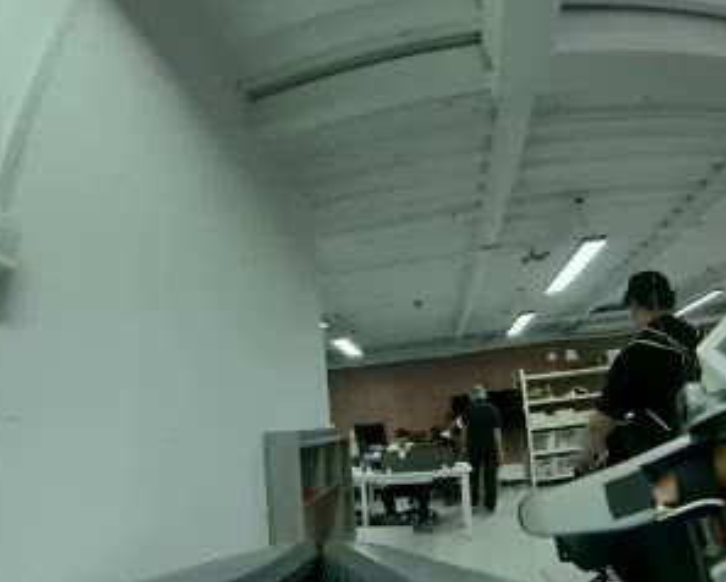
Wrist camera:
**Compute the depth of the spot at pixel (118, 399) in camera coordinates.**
Roughly 639 mm.

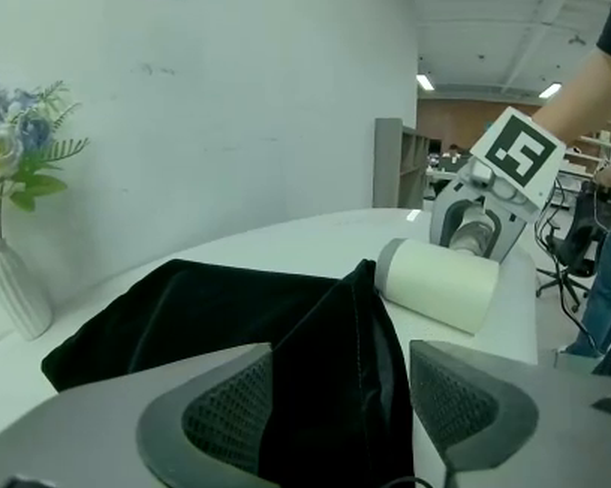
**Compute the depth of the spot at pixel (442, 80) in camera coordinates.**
Roughly 3453 mm.

